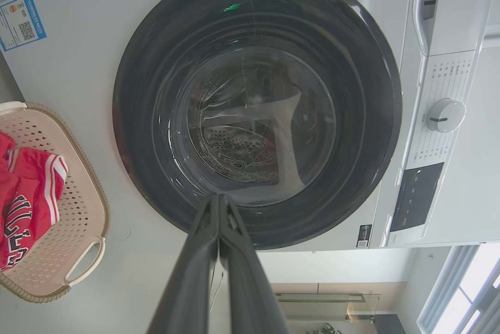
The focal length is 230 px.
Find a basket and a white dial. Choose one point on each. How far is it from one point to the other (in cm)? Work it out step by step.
Basket: at (37, 281), depth ≈ 37.2 cm
White dial: at (446, 112), depth ≈ 34.1 cm
Gap in the image plane ≈ 72.9 cm
Depth gap = 37.2 − 34.1 = 3.1 cm
Distance = √(gap in the image plane² + depth gap²) = √(72.9² + 3.1²) = 73.0 cm
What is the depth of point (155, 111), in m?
0.379
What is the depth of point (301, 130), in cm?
40.2
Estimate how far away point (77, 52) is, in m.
0.351
